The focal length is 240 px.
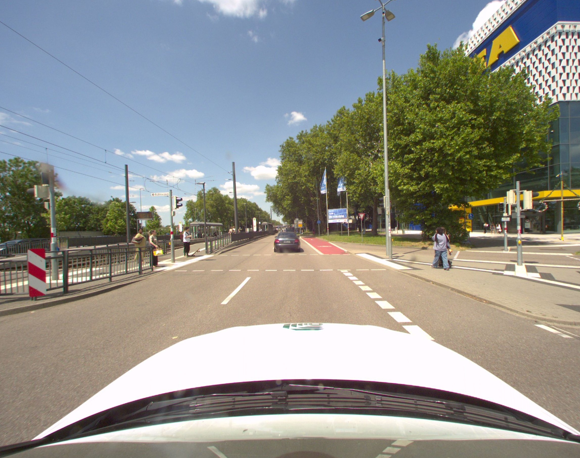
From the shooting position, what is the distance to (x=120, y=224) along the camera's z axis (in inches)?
2041

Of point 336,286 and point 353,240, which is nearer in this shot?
point 336,286

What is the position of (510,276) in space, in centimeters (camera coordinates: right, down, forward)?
(708, 150, 757)

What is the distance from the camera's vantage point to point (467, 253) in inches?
578

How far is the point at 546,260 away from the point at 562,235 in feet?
77.9

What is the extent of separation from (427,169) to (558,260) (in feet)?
31.6

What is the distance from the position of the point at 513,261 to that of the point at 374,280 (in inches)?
341

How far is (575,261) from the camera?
34.6 feet

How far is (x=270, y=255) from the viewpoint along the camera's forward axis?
48.8 feet

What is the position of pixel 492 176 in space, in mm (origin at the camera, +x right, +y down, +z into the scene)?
(15832, -4019, 18572)

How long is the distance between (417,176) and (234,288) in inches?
812

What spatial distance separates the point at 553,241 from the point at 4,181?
80185 mm

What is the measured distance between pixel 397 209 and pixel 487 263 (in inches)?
516

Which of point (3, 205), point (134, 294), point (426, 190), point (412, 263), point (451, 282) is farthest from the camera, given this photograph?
point (3, 205)

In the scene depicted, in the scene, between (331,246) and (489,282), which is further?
(331,246)

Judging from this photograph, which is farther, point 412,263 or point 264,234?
point 264,234

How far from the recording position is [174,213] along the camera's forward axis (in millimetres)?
12098

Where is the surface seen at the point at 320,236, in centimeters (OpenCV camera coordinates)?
(512, 123, 4038)

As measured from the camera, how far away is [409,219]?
2171 cm

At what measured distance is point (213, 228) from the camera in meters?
59.0

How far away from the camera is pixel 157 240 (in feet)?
35.3

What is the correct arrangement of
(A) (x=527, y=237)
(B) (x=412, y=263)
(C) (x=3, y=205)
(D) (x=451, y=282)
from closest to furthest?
(D) (x=451, y=282) → (B) (x=412, y=263) → (A) (x=527, y=237) → (C) (x=3, y=205)

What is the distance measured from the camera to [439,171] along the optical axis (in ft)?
60.7
